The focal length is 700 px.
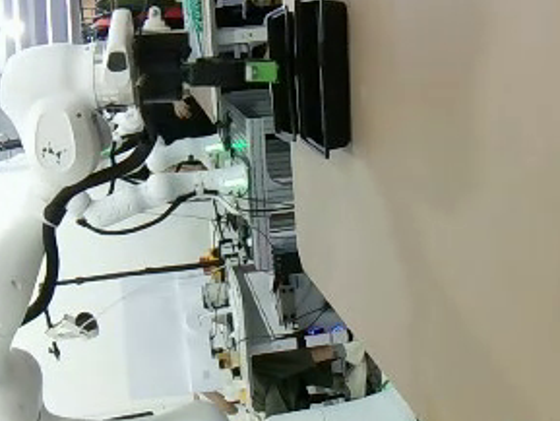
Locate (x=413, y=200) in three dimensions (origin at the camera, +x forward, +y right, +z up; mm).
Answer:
(623, 119, 9)

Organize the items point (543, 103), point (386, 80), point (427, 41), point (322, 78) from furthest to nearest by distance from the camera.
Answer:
point (322, 78)
point (386, 80)
point (427, 41)
point (543, 103)

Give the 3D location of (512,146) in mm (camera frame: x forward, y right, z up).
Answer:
(433, 148, 43)

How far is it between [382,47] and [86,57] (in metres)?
0.361

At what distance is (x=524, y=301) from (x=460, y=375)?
139 millimetres

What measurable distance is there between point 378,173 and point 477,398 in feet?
0.894

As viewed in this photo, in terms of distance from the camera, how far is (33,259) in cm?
92.2

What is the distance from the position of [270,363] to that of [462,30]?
2.680m

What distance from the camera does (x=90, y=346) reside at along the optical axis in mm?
2993

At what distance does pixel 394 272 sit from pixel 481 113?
256 millimetres

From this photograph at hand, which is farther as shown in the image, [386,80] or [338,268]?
[338,268]

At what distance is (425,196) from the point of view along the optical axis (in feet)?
1.948

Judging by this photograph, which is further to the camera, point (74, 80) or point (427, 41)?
point (74, 80)

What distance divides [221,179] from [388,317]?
2142mm

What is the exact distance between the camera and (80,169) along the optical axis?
0.865m

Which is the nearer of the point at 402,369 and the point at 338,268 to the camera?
the point at 402,369

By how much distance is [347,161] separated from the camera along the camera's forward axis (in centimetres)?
82.0

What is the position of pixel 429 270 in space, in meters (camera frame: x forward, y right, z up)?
(0.603, 0.130, -0.052)

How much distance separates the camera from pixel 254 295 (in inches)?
126.51

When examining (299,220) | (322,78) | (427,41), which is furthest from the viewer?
(299,220)

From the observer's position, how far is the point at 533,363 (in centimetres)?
43.0

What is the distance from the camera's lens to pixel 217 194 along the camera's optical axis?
9.289 feet

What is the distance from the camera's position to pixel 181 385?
2756 millimetres
